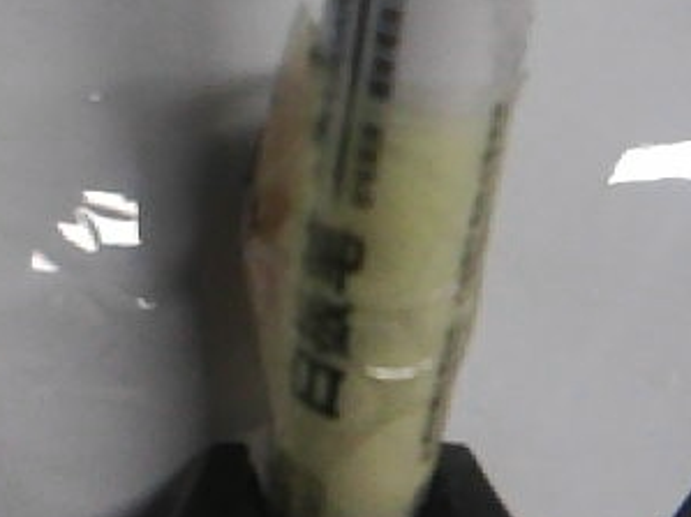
<question>How far away from the viewer does point 673,84 sit? (in cm)</question>
<answer>Looks like 14.6 centimeters.</answer>
<question>Based on this photo, what's the distance between point 673,84 and point 424,324? (in cm)</question>
<answer>roughly 6.5 centimeters</answer>
<question>Point 615,414 is how far from the camera? (in cm)</question>
<answer>About 15.2 centimeters from the camera.</answer>
<question>Which one's further back, point 109,411 or point 340,409?</question>
<answer>Looks like point 109,411.</answer>
<question>What is the range offset of point 17,255 behind point 437,75? (in cm)</question>
<answer>My estimate is 3.0 centimeters.</answer>
<question>Point 340,409 is how far from point 615,414? (in cm)</question>
<answer>Approximately 6.2 centimeters.</answer>
